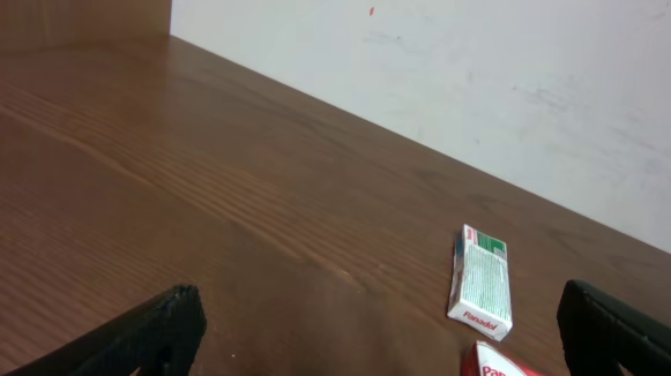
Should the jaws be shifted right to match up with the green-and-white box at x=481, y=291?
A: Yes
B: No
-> A
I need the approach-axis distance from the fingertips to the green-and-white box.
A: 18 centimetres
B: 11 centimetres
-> A
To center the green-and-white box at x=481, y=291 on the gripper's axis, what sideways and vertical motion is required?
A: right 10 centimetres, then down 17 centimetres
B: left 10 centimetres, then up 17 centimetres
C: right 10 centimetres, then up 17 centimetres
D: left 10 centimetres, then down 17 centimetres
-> A
